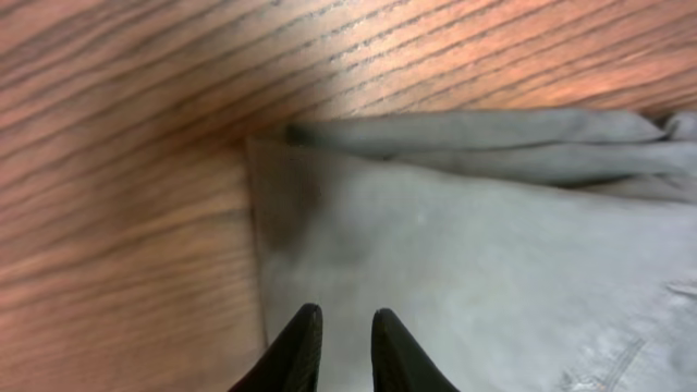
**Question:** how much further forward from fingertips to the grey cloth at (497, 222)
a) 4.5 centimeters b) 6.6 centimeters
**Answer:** b

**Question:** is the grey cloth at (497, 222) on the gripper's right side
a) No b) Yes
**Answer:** b

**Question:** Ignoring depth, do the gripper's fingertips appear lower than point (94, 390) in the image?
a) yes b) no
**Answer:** b

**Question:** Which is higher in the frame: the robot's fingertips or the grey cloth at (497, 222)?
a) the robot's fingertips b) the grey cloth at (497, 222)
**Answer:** b

